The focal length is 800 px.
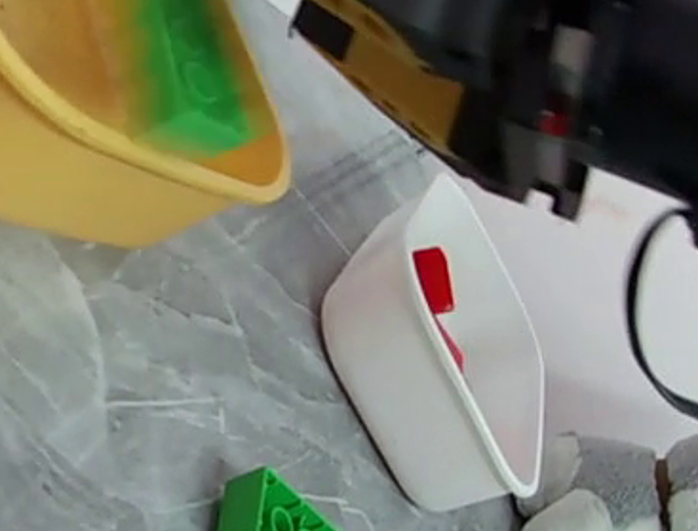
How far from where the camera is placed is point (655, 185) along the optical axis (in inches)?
7.26

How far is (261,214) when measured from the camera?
0.43 meters

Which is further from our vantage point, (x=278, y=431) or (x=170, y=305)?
(x=278, y=431)

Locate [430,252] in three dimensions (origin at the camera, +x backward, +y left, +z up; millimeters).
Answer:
(-431, -44, 7)

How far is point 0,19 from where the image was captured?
0.29 m

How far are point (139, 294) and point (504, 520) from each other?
1.238ft

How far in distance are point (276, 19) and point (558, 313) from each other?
1.302ft

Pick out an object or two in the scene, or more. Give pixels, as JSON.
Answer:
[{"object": "red brick", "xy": [434, 280]}]

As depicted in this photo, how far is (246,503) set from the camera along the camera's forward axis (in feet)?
0.89

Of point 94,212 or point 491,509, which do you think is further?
point 491,509

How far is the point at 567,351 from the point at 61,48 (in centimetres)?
59.7

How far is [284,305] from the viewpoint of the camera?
0.40 metres

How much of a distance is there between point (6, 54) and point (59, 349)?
104 mm

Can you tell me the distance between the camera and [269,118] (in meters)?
0.32

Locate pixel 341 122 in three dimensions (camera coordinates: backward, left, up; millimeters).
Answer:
(-636, 4, 113)

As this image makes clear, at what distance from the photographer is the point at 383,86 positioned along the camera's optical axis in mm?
232

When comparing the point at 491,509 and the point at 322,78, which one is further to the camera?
the point at 322,78

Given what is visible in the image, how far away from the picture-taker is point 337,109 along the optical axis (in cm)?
64.9
